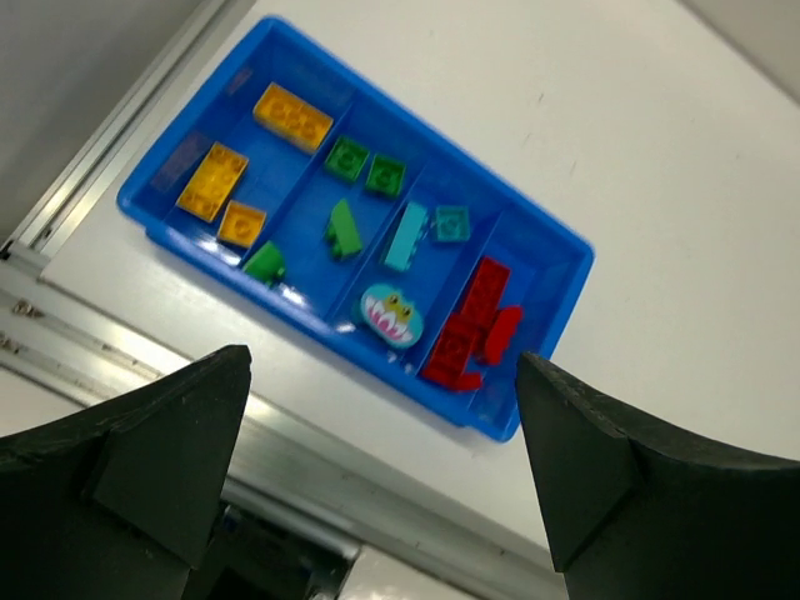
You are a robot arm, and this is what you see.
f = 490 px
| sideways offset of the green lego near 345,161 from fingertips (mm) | left: 47 |
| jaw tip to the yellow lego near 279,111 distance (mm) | 363 |
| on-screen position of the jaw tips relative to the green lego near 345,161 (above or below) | below |
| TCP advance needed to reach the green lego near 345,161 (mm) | 308 |
